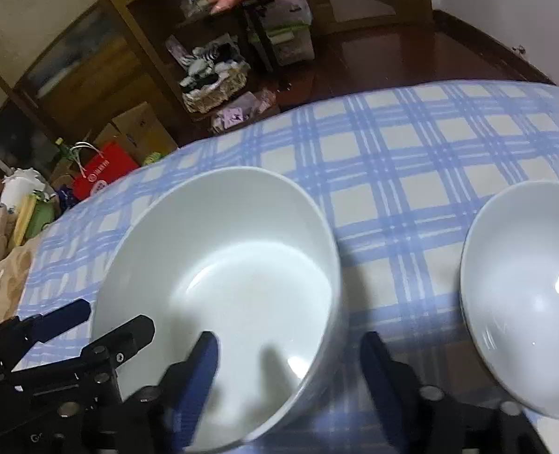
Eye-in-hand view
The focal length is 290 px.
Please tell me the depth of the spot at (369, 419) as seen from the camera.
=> The depth is 114 millimetres.
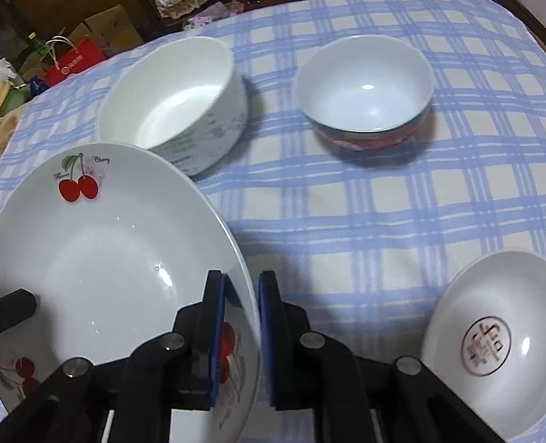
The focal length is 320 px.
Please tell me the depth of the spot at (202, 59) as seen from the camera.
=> The depth is 289 millimetres.
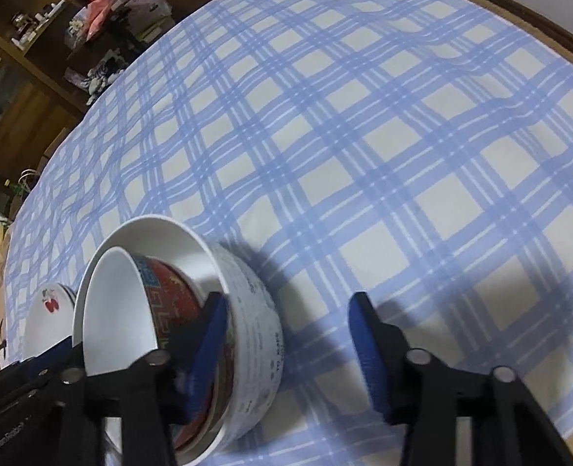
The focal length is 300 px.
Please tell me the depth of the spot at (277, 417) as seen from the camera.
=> The depth is 152 millimetres.
